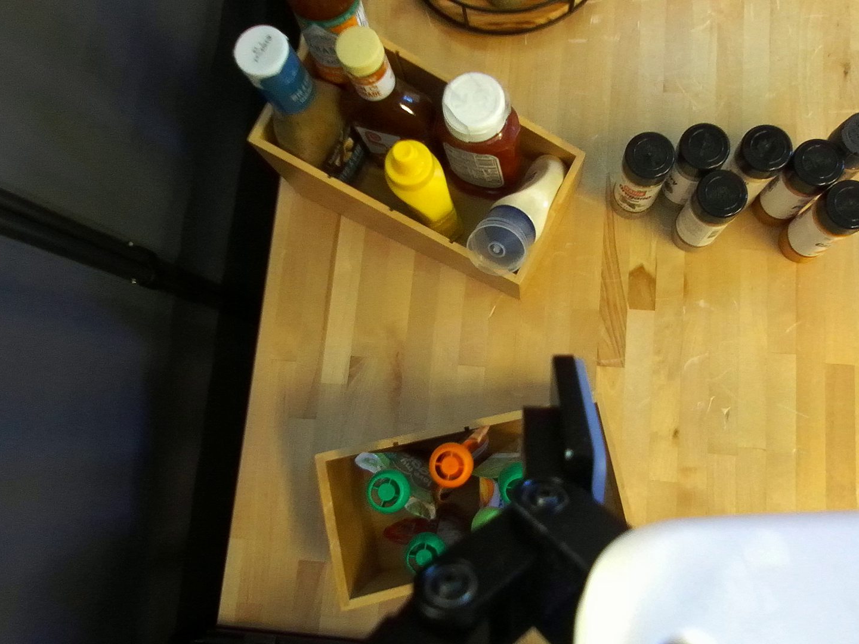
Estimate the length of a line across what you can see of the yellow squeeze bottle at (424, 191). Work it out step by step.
Actual size ≈ 3.9 cm
Endpoints: (408, 205), (444, 175)
Size in the image = √((444 - 408)² + (205 - 175)²) = 47 px
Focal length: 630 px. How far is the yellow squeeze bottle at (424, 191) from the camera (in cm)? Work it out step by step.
Depth = focal length · actual size / size in the image = 630 · 3.9 / 47 = 52.3 cm
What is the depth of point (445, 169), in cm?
60.5
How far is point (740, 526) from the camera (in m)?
0.080
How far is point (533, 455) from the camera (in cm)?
12.4
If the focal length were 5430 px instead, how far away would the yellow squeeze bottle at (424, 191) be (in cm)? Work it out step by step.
Depth = focal length · actual size / size in the image = 5430 · 3.9 / 47 = 450.6 cm
